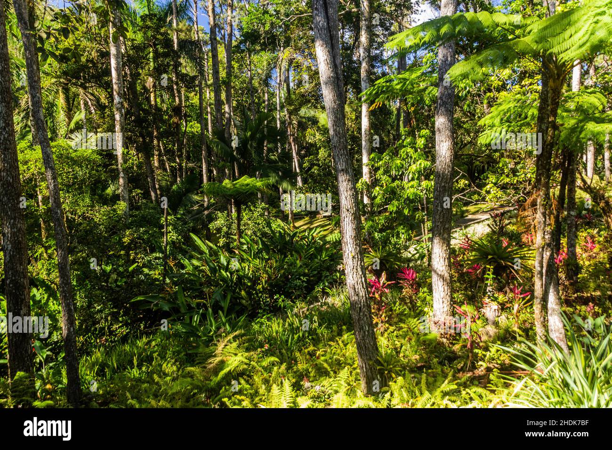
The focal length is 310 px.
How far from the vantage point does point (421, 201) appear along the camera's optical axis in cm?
1255

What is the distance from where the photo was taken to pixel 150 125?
12.2 meters

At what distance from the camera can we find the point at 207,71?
17.9 m

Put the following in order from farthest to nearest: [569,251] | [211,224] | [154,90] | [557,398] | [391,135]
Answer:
[391,135] > [154,90] > [211,224] > [569,251] > [557,398]

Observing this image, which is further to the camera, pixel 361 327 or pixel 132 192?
pixel 132 192

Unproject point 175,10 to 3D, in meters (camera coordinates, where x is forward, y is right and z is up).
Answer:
(14.10, -5.99, 9.89)

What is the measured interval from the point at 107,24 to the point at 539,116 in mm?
10536

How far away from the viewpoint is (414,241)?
864cm

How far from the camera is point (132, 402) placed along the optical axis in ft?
12.8

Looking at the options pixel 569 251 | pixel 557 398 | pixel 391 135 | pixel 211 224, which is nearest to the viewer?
pixel 557 398

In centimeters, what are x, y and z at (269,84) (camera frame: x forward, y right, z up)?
(1881, -227, 863)

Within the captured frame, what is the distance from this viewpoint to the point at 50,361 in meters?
4.77

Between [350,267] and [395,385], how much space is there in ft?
5.11

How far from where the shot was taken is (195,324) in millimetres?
5508

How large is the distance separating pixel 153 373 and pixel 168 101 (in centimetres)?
1640

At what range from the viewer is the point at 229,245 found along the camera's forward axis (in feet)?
30.4

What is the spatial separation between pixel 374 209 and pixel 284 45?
396 inches

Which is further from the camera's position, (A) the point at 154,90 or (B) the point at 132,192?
(A) the point at 154,90

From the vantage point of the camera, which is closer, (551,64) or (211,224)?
(551,64)

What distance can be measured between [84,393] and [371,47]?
55.3ft

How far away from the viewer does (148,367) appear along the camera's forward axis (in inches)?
186

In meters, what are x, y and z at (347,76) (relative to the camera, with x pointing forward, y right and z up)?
(15.59, 2.10, 7.56)

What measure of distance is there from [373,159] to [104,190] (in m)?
7.68
